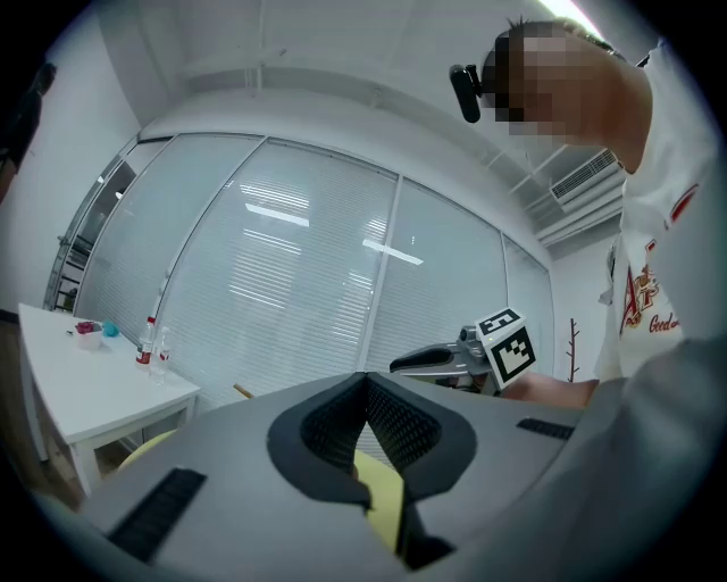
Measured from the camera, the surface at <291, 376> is 27.6 inches away.
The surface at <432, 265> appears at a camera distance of 40.8 inches.
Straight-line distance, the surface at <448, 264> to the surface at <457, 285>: 6.1 inches.
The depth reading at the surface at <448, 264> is 42.2 inches.
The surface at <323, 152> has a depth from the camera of 42.0 inches.
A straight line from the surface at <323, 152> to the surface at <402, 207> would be 28.9 inches long.
